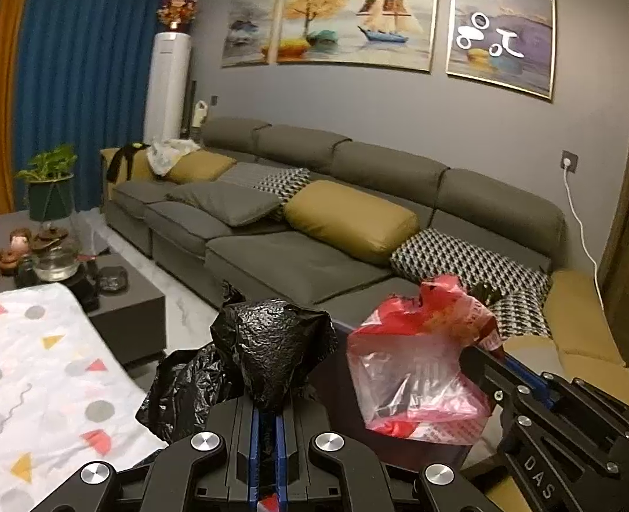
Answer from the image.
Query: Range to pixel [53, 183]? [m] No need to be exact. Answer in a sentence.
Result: In camera coordinates, pixel [53, 183] has a depth of 1.0 m.
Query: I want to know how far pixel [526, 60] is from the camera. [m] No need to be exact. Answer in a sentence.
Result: The distance from the camera to pixel [526, 60] is 1.4 m.
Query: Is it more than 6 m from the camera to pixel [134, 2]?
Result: no
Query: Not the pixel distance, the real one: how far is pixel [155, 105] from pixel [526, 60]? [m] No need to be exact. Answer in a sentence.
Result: Going straight from pixel [155, 105] to pixel [526, 60] covers 3.0 m.
